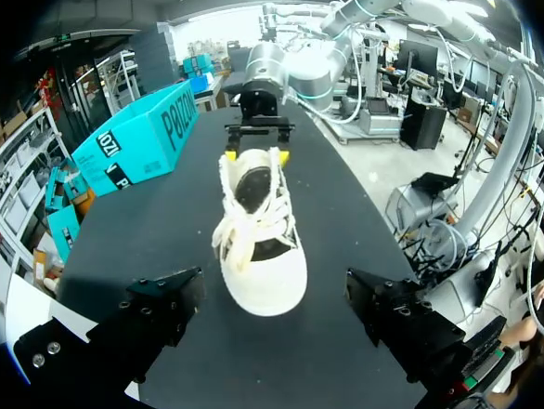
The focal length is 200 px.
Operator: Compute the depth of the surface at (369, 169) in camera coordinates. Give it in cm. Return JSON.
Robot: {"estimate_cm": 151.1}
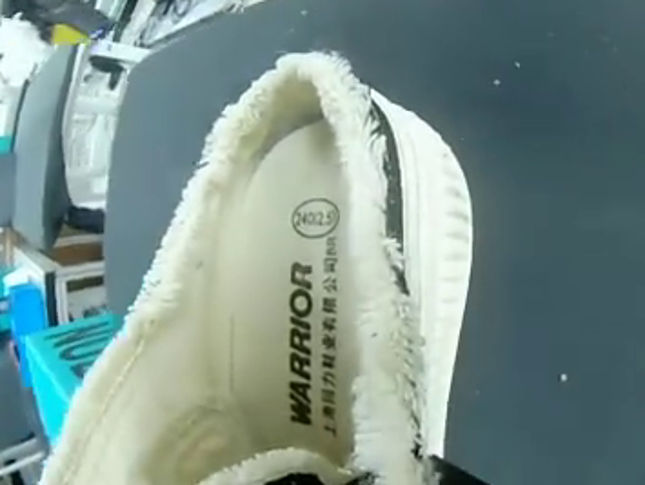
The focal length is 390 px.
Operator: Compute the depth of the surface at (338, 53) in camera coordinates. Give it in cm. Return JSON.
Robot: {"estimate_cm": 27.4}
